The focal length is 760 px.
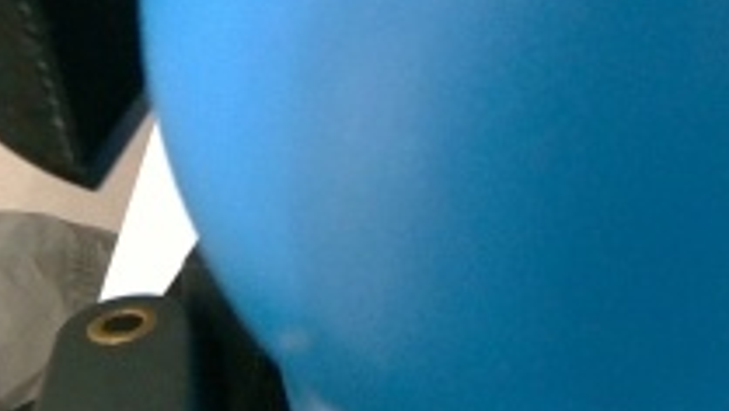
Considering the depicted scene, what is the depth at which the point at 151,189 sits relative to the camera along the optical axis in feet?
0.993

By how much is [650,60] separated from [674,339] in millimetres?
19

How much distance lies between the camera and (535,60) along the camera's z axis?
4.4cm

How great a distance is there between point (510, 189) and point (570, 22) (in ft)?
0.036

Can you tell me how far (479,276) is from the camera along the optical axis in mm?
50

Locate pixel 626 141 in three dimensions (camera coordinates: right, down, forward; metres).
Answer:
(0.016, -0.004, 0.044)

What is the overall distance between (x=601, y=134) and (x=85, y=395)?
0.174 feet

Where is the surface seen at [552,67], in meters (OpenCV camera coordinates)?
(0.011, -0.008, 0.044)

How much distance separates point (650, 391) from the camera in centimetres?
5.1

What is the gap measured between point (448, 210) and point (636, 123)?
13mm

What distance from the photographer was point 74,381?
7.5 centimetres

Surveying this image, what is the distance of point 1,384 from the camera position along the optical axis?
36.1 centimetres

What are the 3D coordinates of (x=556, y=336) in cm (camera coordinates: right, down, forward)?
(1.3, 0.9, 5.0)

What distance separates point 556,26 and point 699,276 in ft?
0.061

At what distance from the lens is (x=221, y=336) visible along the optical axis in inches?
3.53

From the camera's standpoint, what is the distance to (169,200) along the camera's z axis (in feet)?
0.984

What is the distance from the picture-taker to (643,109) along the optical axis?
0.143 feet

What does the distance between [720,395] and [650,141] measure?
0.062ft
